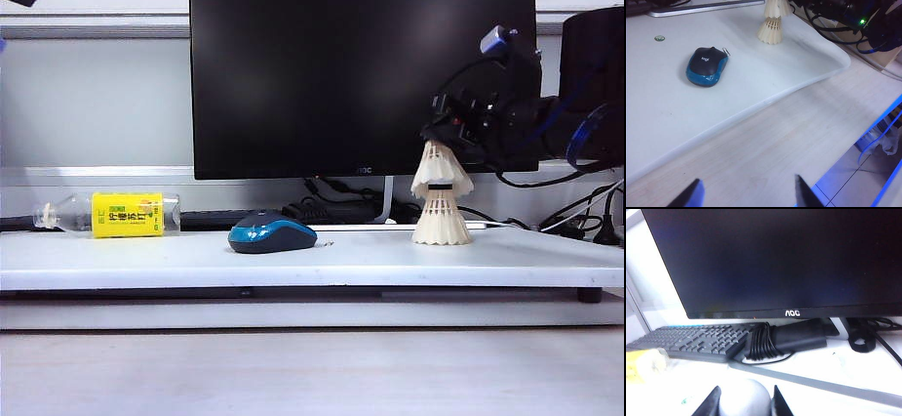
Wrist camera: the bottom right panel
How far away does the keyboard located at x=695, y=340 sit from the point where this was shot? 465 millimetres
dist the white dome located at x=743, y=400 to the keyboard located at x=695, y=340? 410 millimetres
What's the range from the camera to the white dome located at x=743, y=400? 88 millimetres
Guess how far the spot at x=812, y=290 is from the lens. 249 millimetres
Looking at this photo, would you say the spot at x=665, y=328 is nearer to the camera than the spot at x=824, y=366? nope
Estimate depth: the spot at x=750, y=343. 367 millimetres
